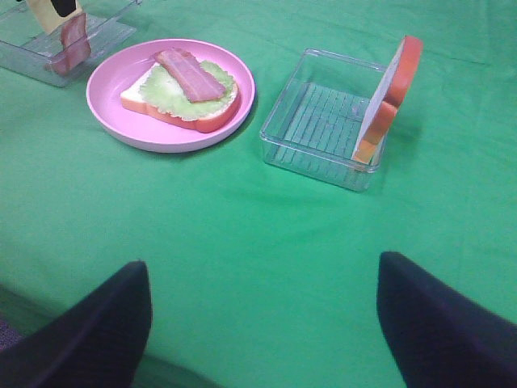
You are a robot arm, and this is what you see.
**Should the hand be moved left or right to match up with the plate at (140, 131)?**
left

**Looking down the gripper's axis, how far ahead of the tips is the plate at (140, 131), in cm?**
37.9 cm

